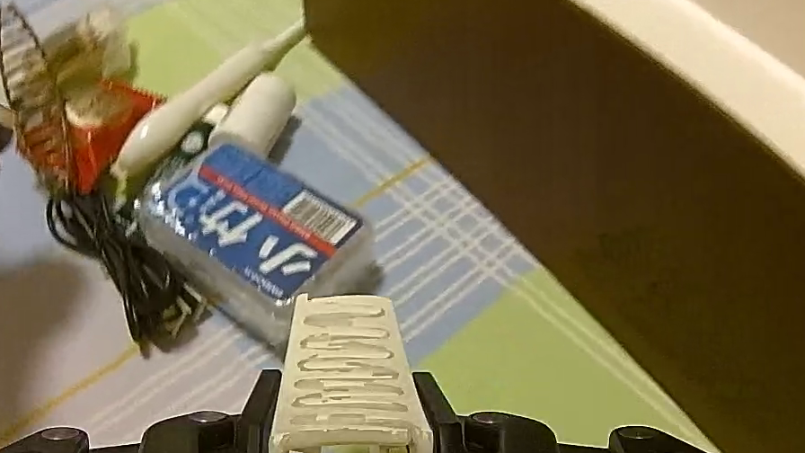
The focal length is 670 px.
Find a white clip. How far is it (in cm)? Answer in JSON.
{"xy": [346, 390], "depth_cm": 11.1}
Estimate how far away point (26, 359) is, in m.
0.24
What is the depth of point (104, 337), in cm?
25.1
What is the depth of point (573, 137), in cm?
21.5
